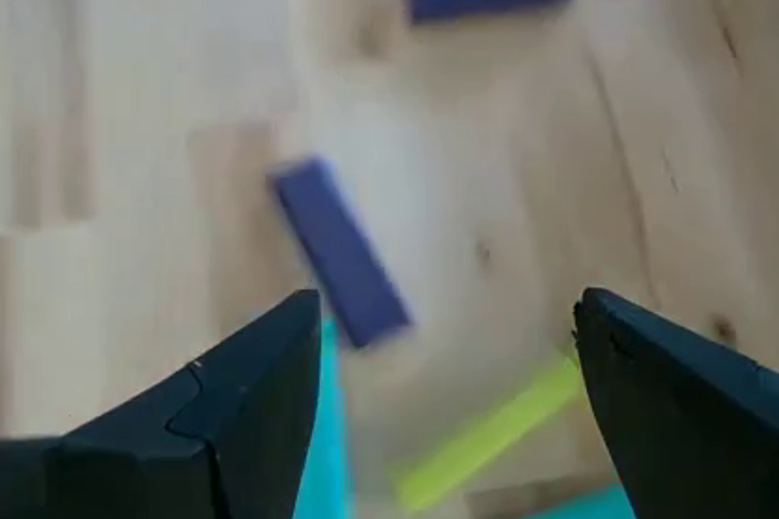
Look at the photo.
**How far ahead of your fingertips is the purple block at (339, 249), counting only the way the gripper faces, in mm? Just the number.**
119

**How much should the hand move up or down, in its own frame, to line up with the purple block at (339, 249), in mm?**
down: 38

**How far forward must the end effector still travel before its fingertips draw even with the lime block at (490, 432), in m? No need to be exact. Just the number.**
0.08

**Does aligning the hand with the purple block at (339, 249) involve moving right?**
no

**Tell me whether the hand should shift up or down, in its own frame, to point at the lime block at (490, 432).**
down

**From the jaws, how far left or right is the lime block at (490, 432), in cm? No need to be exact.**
right: 2

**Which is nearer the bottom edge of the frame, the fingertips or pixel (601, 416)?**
pixel (601, 416)

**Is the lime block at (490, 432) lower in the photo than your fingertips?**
yes

